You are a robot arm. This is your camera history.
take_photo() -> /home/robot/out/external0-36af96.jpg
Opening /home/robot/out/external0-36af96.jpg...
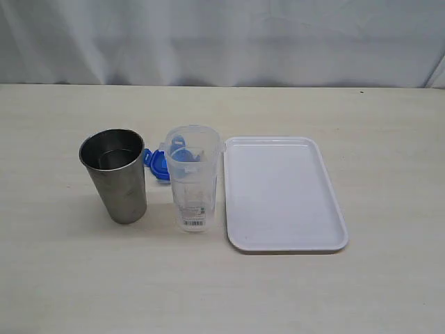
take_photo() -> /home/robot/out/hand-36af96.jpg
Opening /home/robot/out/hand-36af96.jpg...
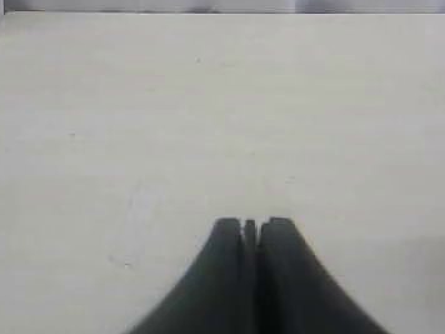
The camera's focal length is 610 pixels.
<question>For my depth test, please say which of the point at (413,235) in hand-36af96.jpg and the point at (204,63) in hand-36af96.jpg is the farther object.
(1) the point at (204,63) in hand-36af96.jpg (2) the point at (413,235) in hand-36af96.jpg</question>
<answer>1</answer>
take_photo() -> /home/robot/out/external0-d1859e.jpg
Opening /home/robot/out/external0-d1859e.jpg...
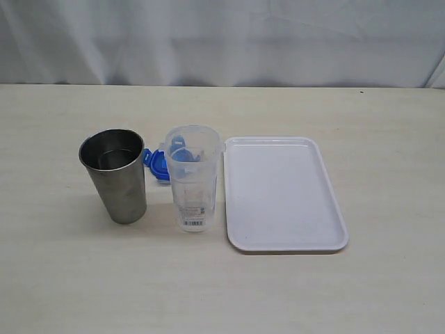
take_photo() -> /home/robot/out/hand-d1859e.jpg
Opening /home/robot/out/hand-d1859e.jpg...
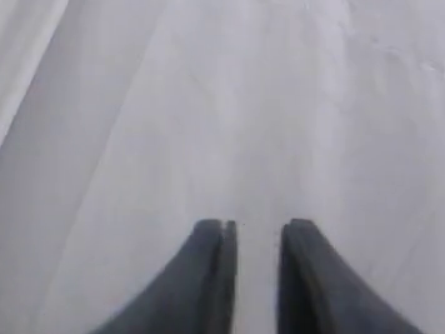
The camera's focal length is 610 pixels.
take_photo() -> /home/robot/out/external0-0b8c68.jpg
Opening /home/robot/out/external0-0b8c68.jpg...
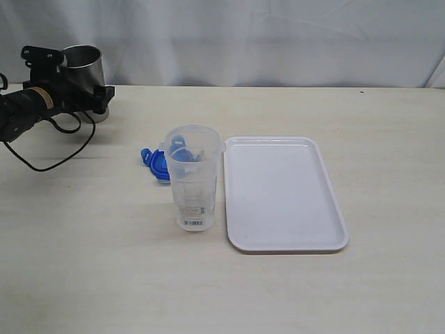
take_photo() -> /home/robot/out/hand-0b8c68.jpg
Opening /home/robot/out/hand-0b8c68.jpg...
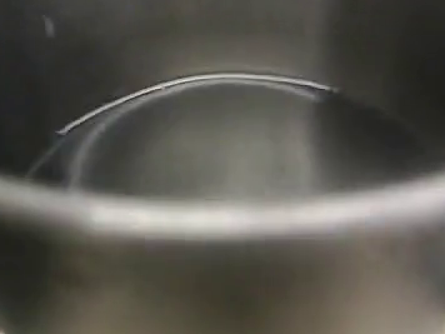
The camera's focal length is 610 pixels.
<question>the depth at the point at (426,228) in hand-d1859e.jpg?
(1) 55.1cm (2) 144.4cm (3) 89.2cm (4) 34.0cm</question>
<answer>4</answer>
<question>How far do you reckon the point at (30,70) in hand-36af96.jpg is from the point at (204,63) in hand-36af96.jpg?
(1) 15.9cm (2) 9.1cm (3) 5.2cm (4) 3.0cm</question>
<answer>1</answer>
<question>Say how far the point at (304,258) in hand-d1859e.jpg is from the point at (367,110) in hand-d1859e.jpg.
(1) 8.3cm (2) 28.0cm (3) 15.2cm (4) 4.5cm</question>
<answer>2</answer>
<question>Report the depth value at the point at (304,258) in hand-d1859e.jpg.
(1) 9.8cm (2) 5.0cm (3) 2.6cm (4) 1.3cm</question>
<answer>1</answer>
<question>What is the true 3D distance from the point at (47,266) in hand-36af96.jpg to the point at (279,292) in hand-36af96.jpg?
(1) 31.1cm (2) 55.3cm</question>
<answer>1</answer>
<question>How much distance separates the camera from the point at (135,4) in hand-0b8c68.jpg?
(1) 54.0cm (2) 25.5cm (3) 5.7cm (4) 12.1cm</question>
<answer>4</answer>
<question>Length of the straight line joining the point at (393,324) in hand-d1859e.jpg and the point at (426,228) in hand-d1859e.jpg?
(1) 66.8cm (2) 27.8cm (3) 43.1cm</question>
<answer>2</answer>
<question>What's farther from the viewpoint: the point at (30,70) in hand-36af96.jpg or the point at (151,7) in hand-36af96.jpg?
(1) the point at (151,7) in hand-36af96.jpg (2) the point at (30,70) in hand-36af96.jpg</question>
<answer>1</answer>
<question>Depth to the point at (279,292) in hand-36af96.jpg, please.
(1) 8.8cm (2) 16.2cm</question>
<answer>1</answer>
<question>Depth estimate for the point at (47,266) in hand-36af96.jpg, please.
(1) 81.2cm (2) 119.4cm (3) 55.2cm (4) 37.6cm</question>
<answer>4</answer>
